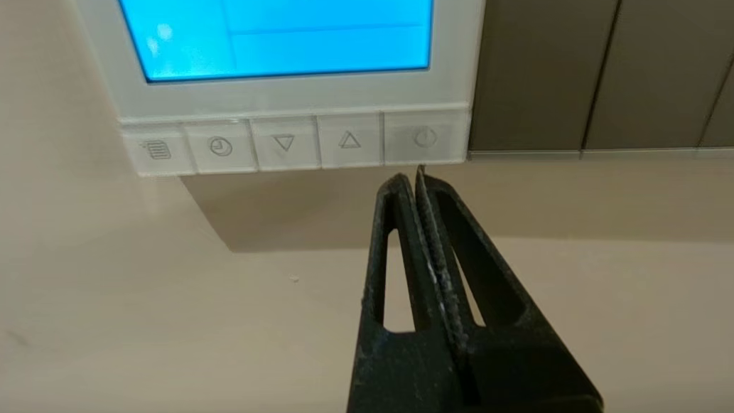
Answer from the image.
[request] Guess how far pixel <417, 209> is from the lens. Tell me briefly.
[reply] The camera is 11.2 cm from pixel <417, 209>.
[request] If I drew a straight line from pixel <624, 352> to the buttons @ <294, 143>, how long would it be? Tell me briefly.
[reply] About 17.0 cm, straight-line.
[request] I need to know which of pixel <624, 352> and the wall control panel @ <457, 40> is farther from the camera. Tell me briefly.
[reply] Pixel <624, 352> is further.
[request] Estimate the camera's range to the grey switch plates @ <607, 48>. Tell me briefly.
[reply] The depth is 10.0 cm.
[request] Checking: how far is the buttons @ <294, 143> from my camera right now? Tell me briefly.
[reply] About 11.1 cm from the camera.
